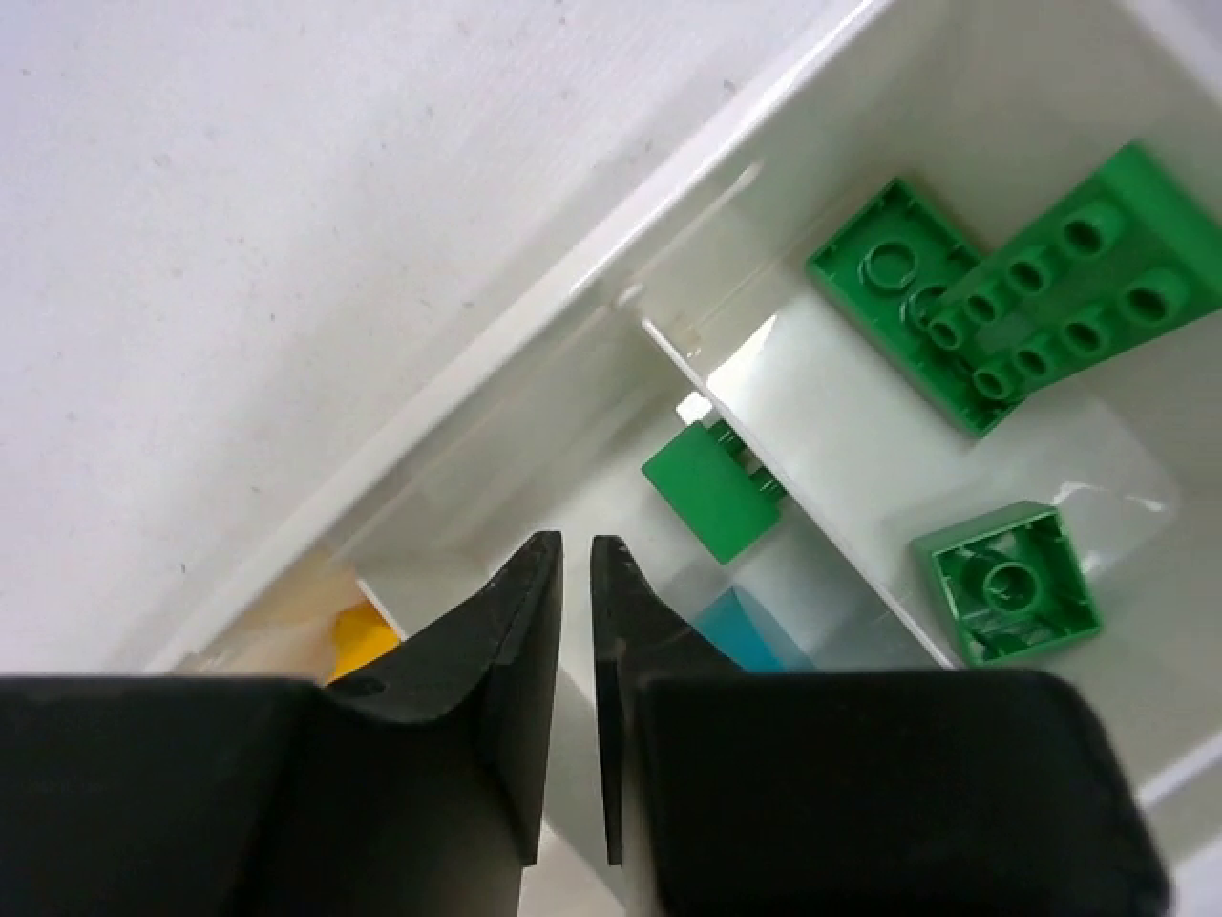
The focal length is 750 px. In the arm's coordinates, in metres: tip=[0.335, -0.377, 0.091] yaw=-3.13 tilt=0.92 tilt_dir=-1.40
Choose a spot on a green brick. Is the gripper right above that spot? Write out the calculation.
Green brick: pixel (1117, 266)
Where the gripper would land: (647, 527)
Gap right in the image ≈ 0.098 m
Gap up in the image ≈ 0.051 m
Image right, in the arm's axes = (cos(yaw), sin(yaw)) = (cos(-3.13), sin(-3.13)) = (-1.000, -0.012)
Image up, in the arm's axes = (-sin(yaw), cos(yaw)) = (0.012, -1.000)
Move = gap right · image right + gap up · image up = 0.098 · (-1.000, -0.012) + 0.051 · (0.012, -1.000) = (-0.097, -0.052) m
Goal = tip + move = (0.335, -0.377) + (-0.097, -0.052) = (0.238, -0.429) m
Distance to move = √((-0.097)² + (-0.052)²) = 0.110 m
Lined up (within 0.02 m)? 0.110 ≥ 0.02, so no
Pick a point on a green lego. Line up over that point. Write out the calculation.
Green lego: pixel (1003, 574)
Where the gripper would land: (647, 527)
Gap right in the image ≈ 0.094 m
Gap up in the image ≈ -0.010 m
Image right, in the arm's axes = (cos(yaw), sin(yaw)) = (cos(-3.13), sin(-3.13)) = (-1.000, -0.012)
Image up, in the arm's axes = (-sin(yaw), cos(yaw)) = (0.012, -1.000)
Move = gap right · image right + gap up · image up = 0.094 · (-1.000, -0.012) + (-0.010) · (0.012, -1.000) = (-0.094, 0.009) m
Goal = tip + move = (0.335, -0.377) + (-0.094, 0.009) = (0.241, -0.368) m
Distance to move = √((-0.094)² + 0.009²) = 0.094 m
Lined up before moving (within 0.02 m)? 0.094 ≥ 0.02, so no
